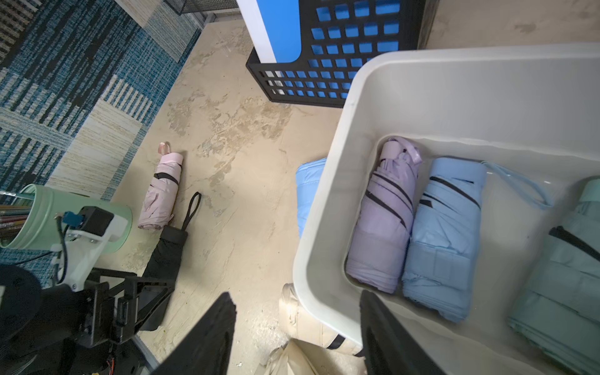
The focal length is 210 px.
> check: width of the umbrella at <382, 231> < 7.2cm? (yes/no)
yes
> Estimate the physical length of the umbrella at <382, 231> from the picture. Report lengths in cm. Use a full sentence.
From one end to the other, the umbrella at <382, 231> is roughly 16.2cm.
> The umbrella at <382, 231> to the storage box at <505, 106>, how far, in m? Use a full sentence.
The umbrella at <382, 231> and the storage box at <505, 106> sit about 0.152m from each other.
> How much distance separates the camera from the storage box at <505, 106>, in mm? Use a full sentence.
Looking through the camera, the storage box at <505, 106> is about 188mm away.
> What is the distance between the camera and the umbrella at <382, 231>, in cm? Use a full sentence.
The umbrella at <382, 231> appears at a camera distance of 22.7cm.
